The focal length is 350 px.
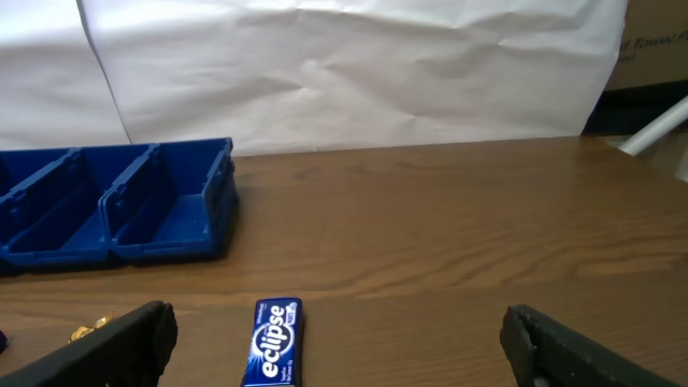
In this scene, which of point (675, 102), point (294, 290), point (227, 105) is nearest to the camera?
point (294, 290)

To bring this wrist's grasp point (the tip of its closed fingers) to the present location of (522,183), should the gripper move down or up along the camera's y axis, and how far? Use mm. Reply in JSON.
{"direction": "up", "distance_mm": 50}

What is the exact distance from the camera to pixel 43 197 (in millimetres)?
377

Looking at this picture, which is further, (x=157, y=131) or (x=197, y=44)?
(x=157, y=131)

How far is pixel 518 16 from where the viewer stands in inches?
20.51

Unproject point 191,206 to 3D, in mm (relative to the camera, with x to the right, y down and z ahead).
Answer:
(-198, 13, 463)

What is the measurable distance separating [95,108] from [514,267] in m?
0.618

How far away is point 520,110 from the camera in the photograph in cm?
60.5

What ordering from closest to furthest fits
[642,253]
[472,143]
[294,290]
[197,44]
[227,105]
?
[294,290], [642,253], [197,44], [227,105], [472,143]

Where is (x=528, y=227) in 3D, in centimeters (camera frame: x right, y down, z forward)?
(22.0, 3.6, 41.4)

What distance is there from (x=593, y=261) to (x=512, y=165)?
0.752ft

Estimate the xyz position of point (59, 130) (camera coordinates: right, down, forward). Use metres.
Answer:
(-0.446, -0.105, 0.552)

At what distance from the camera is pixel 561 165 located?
1.810 ft

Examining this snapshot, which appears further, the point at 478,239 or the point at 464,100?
the point at 464,100

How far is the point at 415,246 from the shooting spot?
0.387 meters

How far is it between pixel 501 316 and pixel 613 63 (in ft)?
1.724

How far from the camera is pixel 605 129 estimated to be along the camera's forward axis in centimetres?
75.6

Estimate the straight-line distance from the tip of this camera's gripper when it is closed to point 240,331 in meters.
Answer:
0.231

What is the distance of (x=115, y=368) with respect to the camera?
0.239ft

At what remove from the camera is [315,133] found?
587mm

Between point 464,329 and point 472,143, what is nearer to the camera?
point 464,329

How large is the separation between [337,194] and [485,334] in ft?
0.875

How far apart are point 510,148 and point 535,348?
592mm

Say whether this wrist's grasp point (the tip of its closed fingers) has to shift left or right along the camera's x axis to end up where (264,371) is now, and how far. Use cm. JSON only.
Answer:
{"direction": "left", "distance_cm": 5.4}

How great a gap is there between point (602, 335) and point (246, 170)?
486 mm

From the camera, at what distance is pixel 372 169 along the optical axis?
557 millimetres

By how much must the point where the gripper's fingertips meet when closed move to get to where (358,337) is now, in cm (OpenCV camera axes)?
(1.3, 8.5, 18.9)
